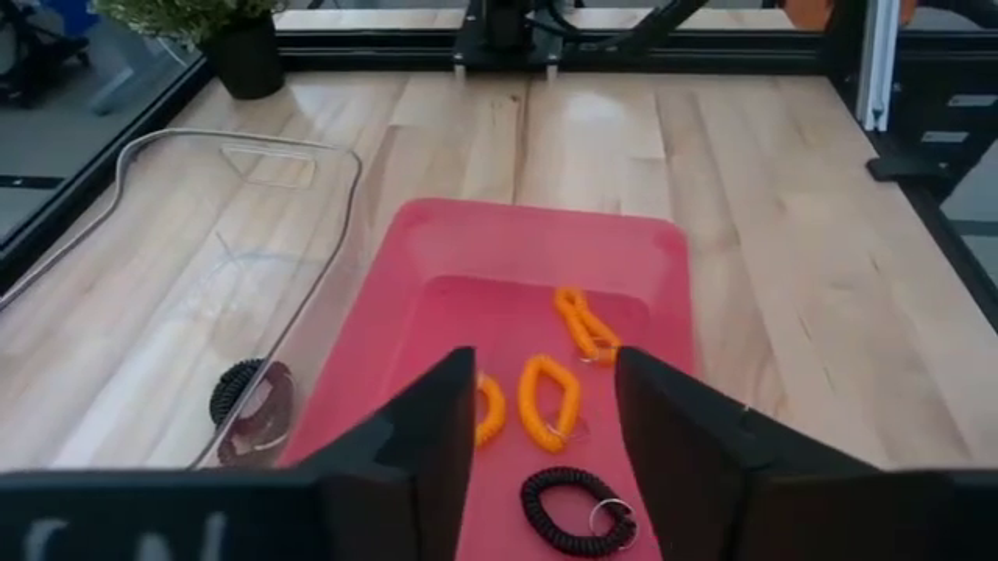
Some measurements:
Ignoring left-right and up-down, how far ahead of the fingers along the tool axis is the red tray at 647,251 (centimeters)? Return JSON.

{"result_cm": 25.0}

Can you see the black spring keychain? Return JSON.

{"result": true}

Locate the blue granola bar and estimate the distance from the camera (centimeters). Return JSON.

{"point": null, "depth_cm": null}

